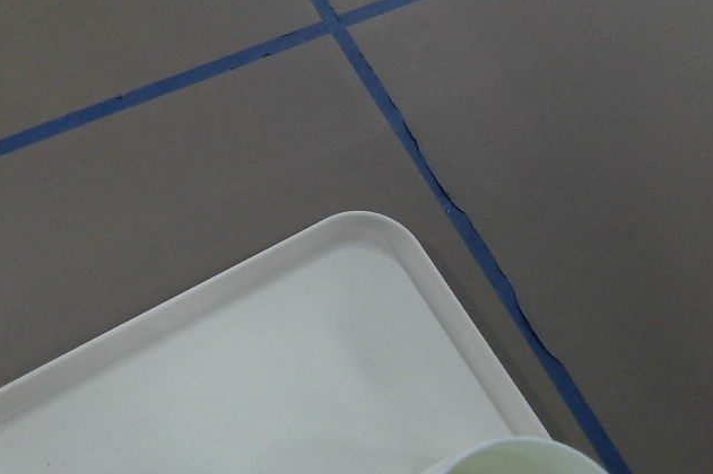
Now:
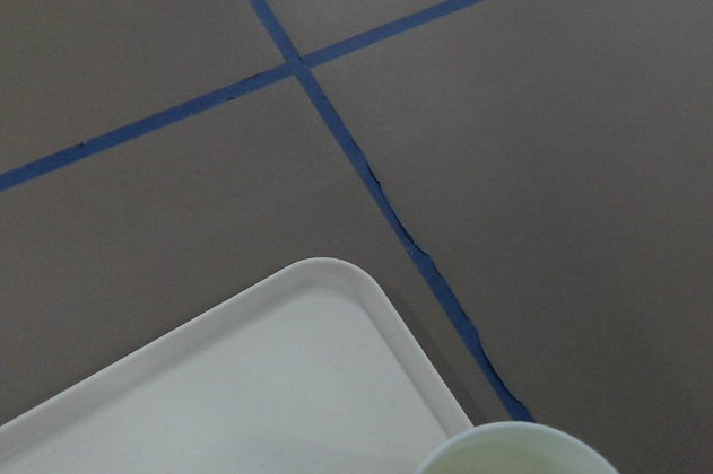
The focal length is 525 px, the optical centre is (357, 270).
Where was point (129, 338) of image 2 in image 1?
[168, 285]
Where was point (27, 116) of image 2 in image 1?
[67, 68]
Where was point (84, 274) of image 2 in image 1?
[123, 223]
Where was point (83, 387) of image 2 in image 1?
[123, 330]
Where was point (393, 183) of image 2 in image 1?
[430, 141]
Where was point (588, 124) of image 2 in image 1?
[626, 88]
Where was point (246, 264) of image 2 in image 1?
[283, 217]
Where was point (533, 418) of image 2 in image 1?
[569, 375]
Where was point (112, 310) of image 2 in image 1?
[151, 258]
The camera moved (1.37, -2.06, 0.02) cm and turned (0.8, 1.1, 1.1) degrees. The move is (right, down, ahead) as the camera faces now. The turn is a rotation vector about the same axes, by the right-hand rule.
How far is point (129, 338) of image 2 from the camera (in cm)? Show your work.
In image 1: (168, 285)
Lens distortion: small
Corrected for the turn = (168, 285) rotated by (-0.8, -1.1, -1.1) degrees = (157, 296)
Parallax in y = 296 − 338 = -42 px
Pixels from centre = 296 − 270 = 26 px
Depth = (focal length × move down − pixels from centre × move ahead) ÷ parallax = (525 × (-2.06) − 26 × 0.02) ÷ (-42) = (-1081.5 − 0.52) ÷ (-42) = -1082.02 ÷ (-42) = 25.8 cm
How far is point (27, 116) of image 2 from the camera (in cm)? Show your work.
In image 1: (67, 68)
Lens distortion: small
Corrected for the turn = (67, 68) rotated by (-0.8, -1.1, -1.1) degrees = (51, 80)
Parallax in y = 80 − 116 = -36 px
Pixels from centre = 80 − 270 = -190 px
Depth = (focal length × move down − pixels from centre × move ahead) ÷ parallax = (525 × (-2.06) − (-190) × 0.02) ÷ (-36) = (-1081.5 − (-3.8)) ÷ (-36) = -1077.7 ÷ (-36) = 29.9 cm
